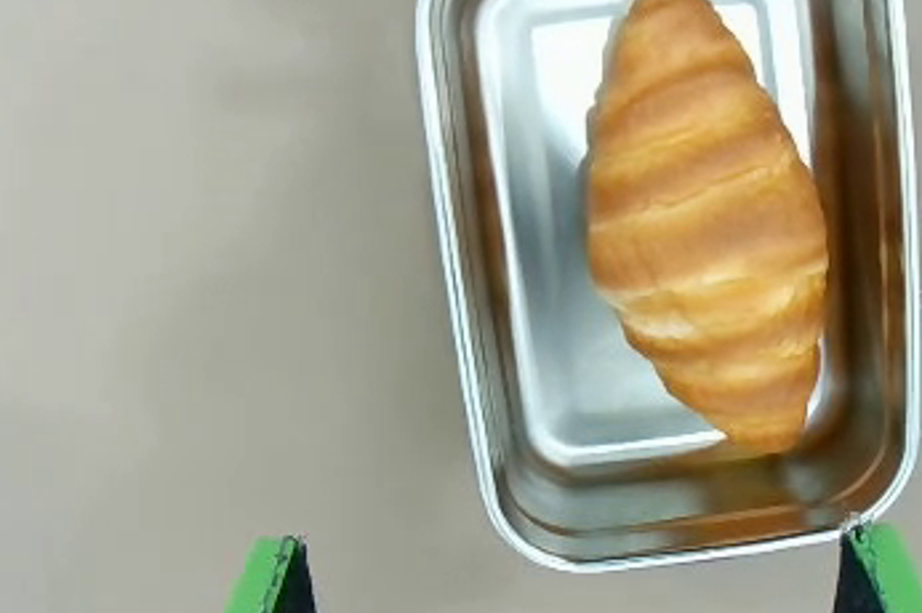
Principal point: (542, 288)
how far is the croissant from the camera along each axis (x right, y up, z backward)? give three numbers in centimeters. -> 4.4, 1.1, -25.8
